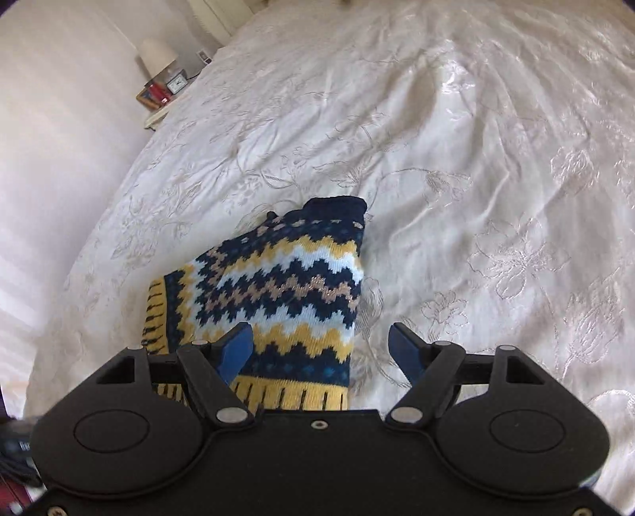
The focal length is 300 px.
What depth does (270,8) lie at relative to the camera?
0.941 metres

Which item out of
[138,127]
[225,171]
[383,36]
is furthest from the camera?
[138,127]

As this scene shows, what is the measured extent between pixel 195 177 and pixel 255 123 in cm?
13.4

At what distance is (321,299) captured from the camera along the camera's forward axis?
0.620 ft

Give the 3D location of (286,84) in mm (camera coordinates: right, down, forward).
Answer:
(-68, -335, 489)

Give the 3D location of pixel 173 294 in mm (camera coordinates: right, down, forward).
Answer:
(-148, 34, 266)

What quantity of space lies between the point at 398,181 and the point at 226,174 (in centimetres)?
25.6

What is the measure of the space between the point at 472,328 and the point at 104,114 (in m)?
1.824

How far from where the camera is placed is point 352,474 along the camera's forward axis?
0.134ft

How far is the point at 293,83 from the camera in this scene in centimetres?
48.1

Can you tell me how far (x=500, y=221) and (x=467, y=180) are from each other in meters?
0.050

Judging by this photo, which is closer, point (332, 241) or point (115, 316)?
point (332, 241)

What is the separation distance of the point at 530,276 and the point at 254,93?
0.592 meters

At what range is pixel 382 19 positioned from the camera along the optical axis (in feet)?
1.697

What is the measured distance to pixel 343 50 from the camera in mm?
483

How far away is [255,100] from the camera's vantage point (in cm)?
51.4

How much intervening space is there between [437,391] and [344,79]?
0.475 metres

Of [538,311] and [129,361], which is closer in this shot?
[129,361]

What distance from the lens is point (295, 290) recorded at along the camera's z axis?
197 mm

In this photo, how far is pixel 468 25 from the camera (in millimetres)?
381

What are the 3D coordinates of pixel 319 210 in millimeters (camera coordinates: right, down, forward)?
(-3, -42, 247)

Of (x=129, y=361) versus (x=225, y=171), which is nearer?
(x=129, y=361)

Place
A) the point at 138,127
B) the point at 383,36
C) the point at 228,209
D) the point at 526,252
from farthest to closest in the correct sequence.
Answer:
1. the point at 138,127
2. the point at 383,36
3. the point at 228,209
4. the point at 526,252
